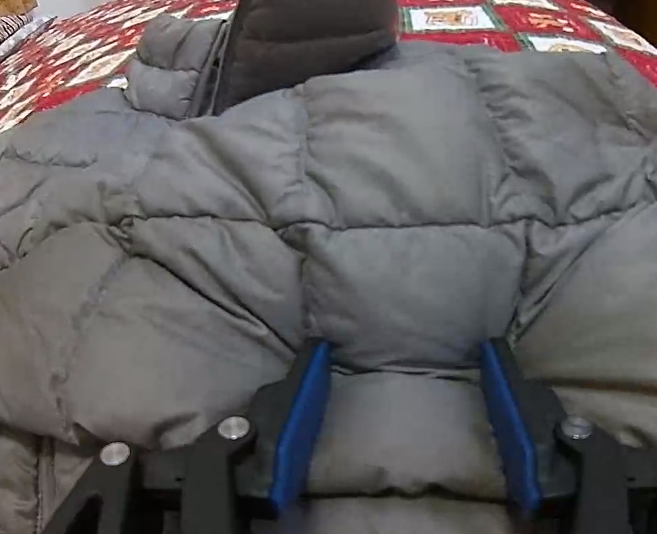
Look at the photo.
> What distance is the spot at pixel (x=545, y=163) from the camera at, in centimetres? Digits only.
11.8
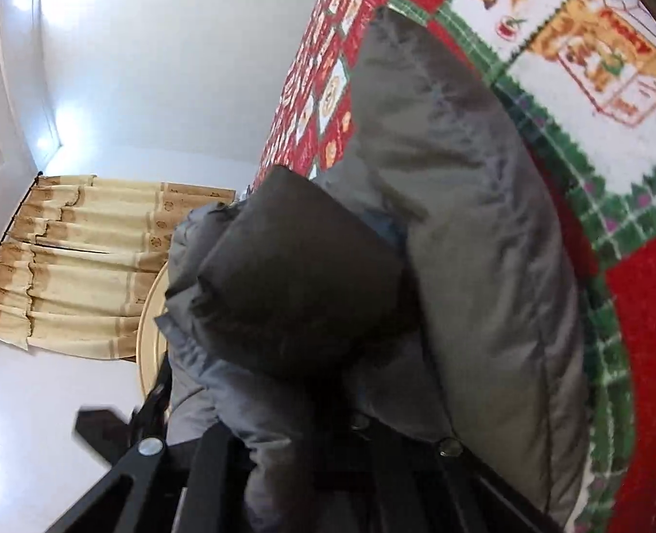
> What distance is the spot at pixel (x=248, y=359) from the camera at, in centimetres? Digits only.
8.0
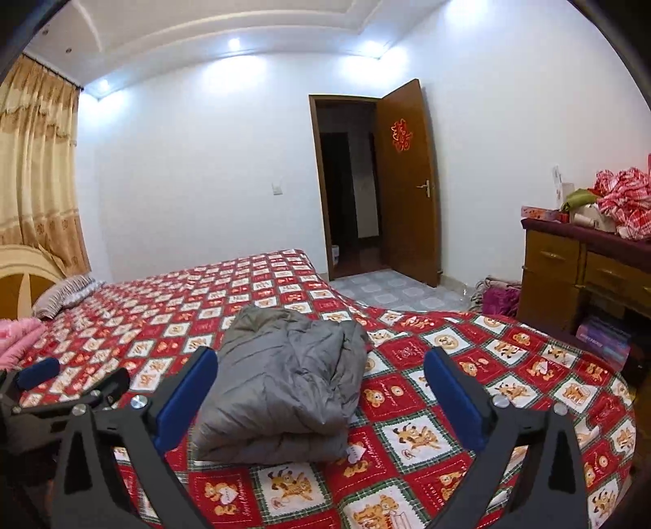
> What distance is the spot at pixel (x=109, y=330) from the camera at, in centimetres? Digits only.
63.9
